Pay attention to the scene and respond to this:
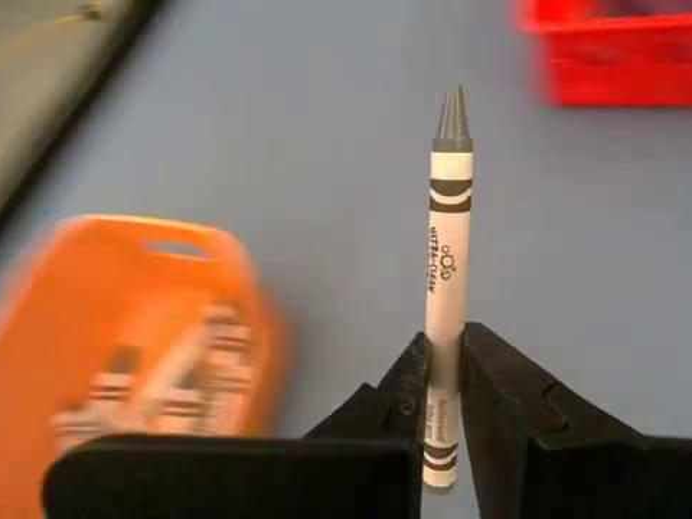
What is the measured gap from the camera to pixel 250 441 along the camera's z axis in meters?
0.04

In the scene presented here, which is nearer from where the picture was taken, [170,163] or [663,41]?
[663,41]

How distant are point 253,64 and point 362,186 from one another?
5.24 inches

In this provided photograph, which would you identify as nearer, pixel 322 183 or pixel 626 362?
pixel 626 362

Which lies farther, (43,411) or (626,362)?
(43,411)

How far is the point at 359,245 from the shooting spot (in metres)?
0.22

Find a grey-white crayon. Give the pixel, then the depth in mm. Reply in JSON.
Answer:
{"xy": [449, 216], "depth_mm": 91}

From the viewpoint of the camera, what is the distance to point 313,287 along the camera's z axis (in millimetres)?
220

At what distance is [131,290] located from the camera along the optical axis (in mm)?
229

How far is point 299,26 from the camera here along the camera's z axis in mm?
309

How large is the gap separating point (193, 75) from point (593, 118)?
25.1 centimetres

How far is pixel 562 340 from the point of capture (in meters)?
0.17

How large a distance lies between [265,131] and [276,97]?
2.6 centimetres

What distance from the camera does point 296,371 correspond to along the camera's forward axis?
204 mm

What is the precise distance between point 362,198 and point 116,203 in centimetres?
15.6

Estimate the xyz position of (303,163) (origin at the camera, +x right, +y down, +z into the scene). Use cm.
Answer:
(-2.2, -5.2, 25.5)

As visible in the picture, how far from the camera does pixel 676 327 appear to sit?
162 millimetres

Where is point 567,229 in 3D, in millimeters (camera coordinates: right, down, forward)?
(94, -13, 191)
